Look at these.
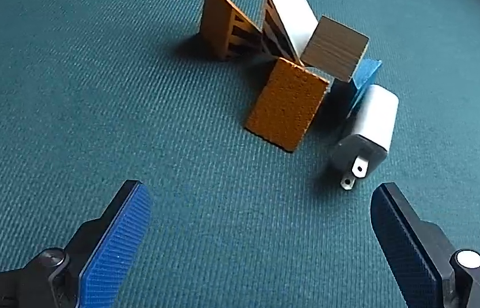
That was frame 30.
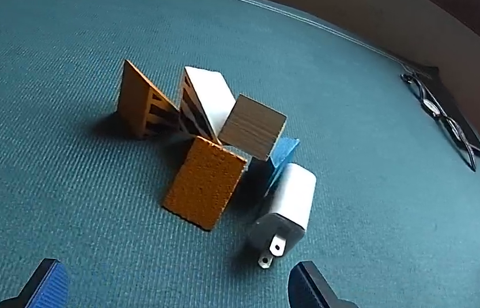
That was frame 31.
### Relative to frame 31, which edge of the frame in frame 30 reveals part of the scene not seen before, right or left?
left

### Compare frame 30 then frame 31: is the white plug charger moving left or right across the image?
left

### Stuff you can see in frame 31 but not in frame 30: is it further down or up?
up

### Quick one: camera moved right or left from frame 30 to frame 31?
right

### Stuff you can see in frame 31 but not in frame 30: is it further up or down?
up

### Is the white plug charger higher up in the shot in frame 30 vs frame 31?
yes

